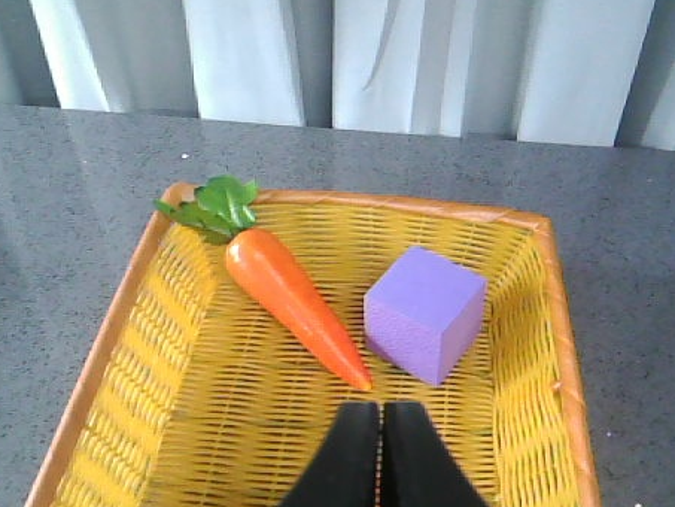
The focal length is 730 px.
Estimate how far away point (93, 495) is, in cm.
40.0
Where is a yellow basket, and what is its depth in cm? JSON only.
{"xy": [200, 409], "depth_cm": 48.2}
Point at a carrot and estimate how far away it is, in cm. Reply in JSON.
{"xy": [262, 267], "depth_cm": 50.0}
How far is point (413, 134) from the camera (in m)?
0.720
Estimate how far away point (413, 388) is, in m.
0.505
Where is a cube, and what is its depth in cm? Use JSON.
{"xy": [425, 304], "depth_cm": 47.5}
